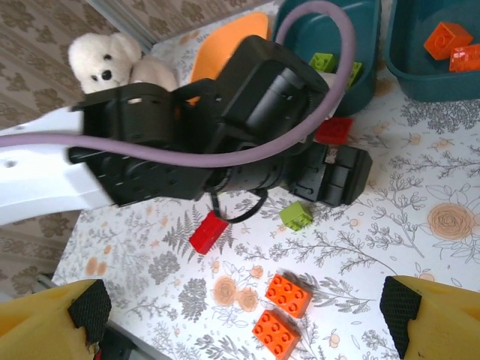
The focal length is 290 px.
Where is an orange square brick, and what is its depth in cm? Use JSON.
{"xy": [448, 37], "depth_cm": 35.3}
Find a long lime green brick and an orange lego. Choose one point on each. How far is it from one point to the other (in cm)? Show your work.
Long lime green brick: pixel (295, 217), depth: about 36.7 cm
Orange lego: pixel (280, 339), depth: about 32.9 cm
Offset in the image plane: about 13.6 cm
Depth offset = 36.7 - 32.9 = 3.8 cm
Straight-line distance = sqrt(offset in the image plane^2 + depth offset^2) = sqrt(13.6^2 + 3.8^2) = 14.1 cm
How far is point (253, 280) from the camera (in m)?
0.40
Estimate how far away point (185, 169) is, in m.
0.20
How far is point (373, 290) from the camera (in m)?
0.32
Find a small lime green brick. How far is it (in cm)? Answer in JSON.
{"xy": [324, 63], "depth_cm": 44.7}
